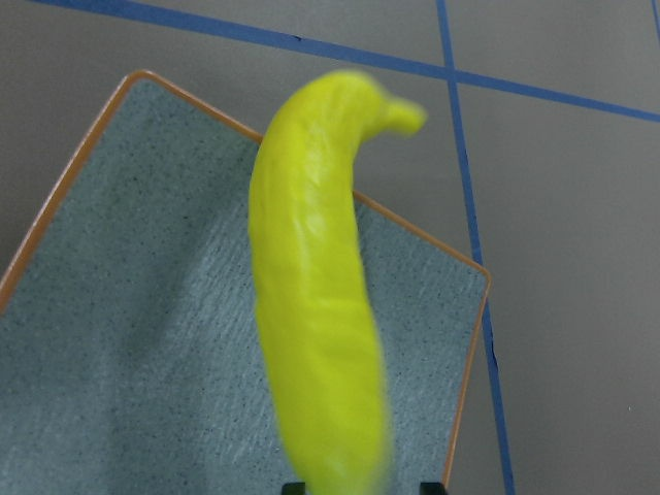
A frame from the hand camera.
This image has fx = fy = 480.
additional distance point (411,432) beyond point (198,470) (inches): 1.6
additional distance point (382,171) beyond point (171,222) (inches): 5.1
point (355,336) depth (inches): 6.9
